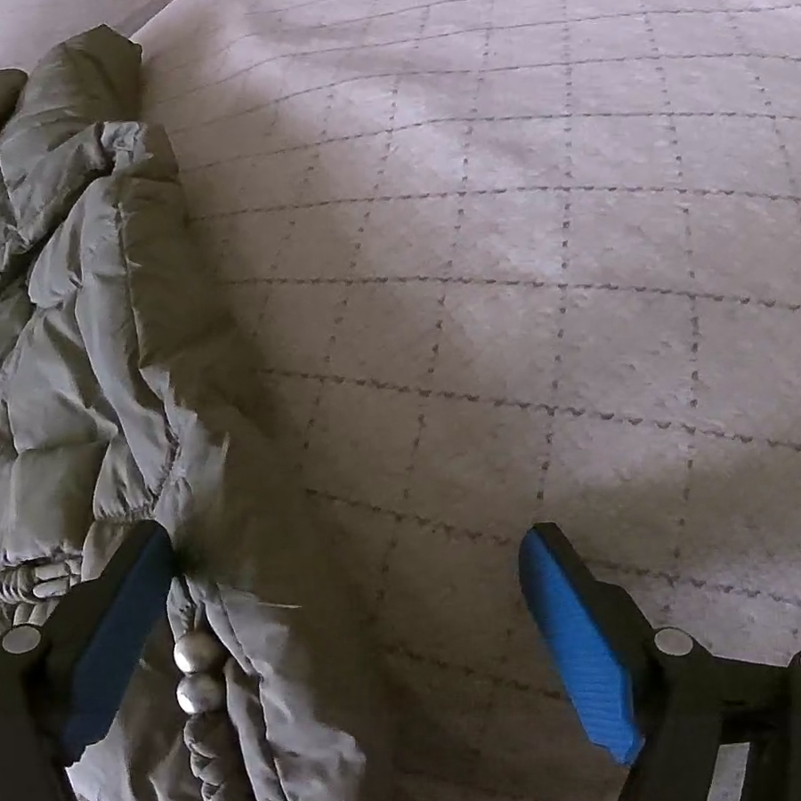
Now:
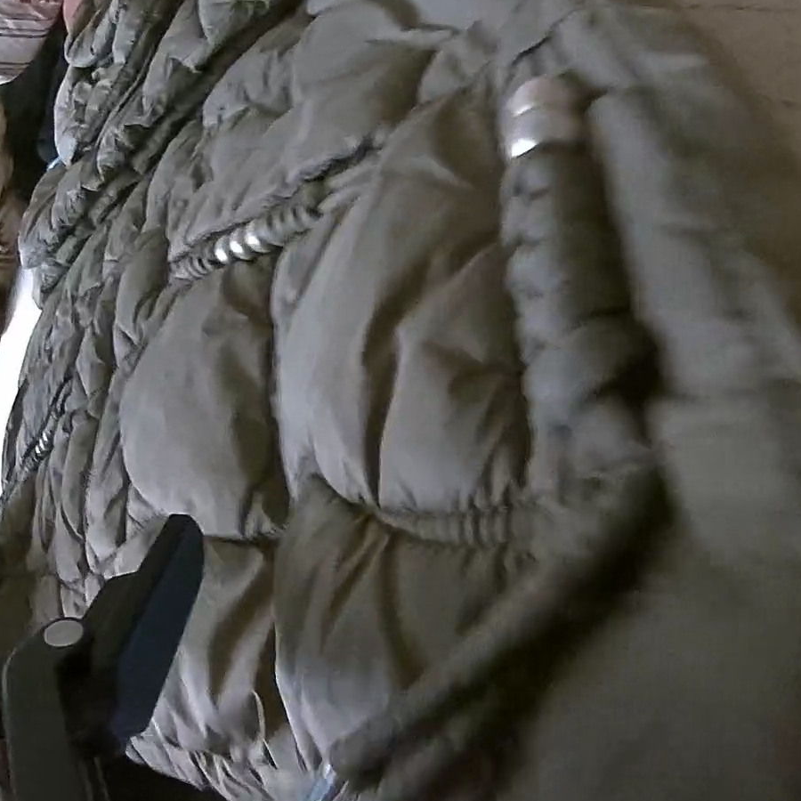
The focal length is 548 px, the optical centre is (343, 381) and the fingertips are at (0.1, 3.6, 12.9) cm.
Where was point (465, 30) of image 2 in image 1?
[126, 446]
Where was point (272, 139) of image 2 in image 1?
out of view
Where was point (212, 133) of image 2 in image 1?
out of view
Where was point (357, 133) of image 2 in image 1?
[48, 542]
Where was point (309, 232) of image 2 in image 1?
[30, 607]
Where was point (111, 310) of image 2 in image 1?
out of view
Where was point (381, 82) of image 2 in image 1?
[62, 485]
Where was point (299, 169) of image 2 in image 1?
[13, 555]
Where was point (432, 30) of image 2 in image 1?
[106, 417]
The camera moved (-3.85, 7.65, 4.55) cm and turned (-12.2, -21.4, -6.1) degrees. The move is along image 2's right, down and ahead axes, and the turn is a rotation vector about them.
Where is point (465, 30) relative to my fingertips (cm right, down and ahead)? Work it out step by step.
Match in image 1: (126, 446)
Lens distortion: too large to triangulate
Depth ~ 12.6 cm
Right of the camera ~ 3.4 cm
Down from the camera ~ -9.7 cm
From the fingertips = (right, down, depth) - fingertips = (3.4, -9.7, 12.6) - (0.1, 3.6, 12.9) = (3.3, -13.3, -0.3) cm
Would closing now pinch that exact spot? no
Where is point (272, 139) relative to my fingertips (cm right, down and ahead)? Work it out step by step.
Match in image 1: out of view, so can't triangulate
Depth ~ 17.9 cm
Right of the camera ~ -2.5 cm
Down from the camera ~ -8.5 cm
From the fingertips = (right, down, depth) - fingertips = (-2.5, -8.5, 17.9) - (0.1, 3.6, 12.9) = (-2.6, -12.1, 5.0) cm
Would closing now pinch that exact spot? no
